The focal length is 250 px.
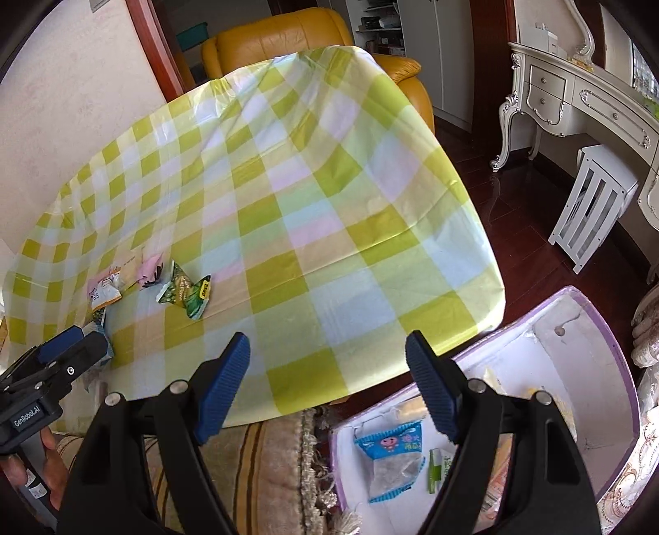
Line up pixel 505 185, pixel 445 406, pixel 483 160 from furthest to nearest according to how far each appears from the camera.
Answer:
pixel 483 160 > pixel 505 185 > pixel 445 406

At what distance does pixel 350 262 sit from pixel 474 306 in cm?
11.9

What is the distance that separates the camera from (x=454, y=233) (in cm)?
20.9

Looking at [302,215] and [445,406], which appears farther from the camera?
[302,215]

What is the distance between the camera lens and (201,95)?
1.416ft

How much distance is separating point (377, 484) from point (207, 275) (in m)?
0.29

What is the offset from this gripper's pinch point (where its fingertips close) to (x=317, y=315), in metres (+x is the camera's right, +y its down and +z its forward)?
(-0.010, 0.001, 0.082)

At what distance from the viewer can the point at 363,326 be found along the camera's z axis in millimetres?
198

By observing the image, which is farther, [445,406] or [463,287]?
[463,287]

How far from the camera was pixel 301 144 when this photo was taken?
350mm

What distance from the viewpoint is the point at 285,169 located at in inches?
13.49

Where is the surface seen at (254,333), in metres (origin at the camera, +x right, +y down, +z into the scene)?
(-0.065, 0.055, 0.213)

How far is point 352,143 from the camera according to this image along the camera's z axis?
0.917ft

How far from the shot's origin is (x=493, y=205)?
103.8cm

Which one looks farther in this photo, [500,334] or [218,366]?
[500,334]

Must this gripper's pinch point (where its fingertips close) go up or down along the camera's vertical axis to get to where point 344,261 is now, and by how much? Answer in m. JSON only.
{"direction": "up", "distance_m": 0.045}

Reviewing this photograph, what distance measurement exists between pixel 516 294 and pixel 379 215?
0.84 m

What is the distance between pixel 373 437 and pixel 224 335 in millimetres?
196

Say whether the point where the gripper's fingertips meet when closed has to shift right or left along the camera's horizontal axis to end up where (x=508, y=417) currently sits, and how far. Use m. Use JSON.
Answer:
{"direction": "right", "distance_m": 0.057}

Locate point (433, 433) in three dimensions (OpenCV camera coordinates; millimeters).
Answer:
(124, 192, 237)

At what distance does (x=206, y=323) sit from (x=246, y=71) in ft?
1.82

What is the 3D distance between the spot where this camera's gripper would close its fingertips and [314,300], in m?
0.09

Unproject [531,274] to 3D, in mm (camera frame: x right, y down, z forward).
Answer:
(822, 13, 791)

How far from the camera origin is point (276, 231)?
28.2 centimetres

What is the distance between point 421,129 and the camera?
8.22 inches

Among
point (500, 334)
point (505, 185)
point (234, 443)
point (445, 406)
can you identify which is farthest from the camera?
point (505, 185)

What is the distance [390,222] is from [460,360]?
0.493ft
